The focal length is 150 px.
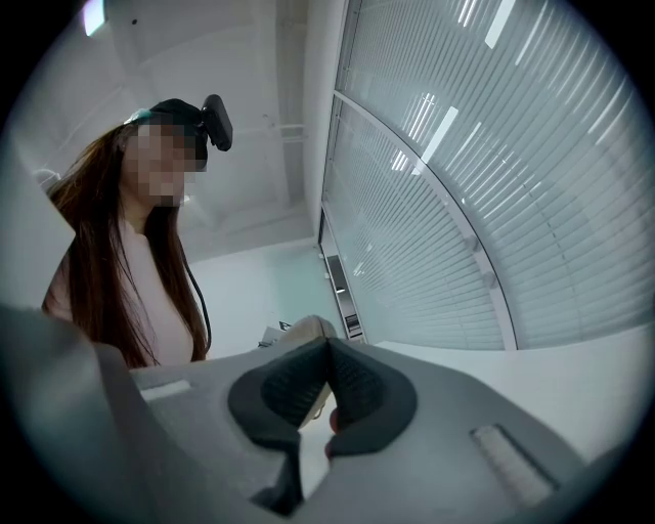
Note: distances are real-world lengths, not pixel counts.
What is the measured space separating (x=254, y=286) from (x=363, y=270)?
184.3cm

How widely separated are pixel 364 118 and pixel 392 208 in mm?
507

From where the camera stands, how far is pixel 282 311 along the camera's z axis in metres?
2.11

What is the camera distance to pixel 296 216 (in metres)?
2.90

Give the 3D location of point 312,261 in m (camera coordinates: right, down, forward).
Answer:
(-0.258, 0.021, 2.448)

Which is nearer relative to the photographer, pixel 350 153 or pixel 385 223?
pixel 385 223

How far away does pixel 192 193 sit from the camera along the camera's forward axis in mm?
1977

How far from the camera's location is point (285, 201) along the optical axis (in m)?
2.85

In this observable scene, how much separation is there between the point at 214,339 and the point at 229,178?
256.5 centimetres

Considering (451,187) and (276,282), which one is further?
(276,282)

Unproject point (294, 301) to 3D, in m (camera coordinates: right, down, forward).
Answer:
(-0.505, 0.603, 2.182)

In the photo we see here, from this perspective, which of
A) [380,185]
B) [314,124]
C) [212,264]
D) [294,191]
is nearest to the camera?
[380,185]

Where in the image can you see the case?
[308, 329]

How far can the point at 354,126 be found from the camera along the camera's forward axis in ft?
2.39

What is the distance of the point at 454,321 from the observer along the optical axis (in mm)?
406

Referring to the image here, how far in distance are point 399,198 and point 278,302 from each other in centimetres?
207.7

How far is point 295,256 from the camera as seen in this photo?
2.46 metres

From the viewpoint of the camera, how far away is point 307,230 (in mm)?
2783
